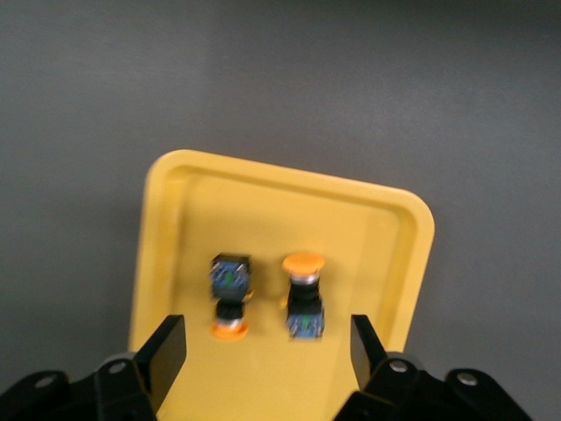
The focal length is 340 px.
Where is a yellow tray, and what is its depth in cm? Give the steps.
Pixel: (211, 205)
Opposite edges: (137, 277), (409, 327)
Span in pixels = √((409 - 137)² + (327 - 277)²) = 277 px
Real span ≈ 26.7 cm
Distance = focal length · real span / span in pixels = 340 · 26.7 / 277 = 32.8 cm
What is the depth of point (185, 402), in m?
0.385
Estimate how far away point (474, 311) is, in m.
0.338
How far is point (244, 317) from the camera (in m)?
0.363
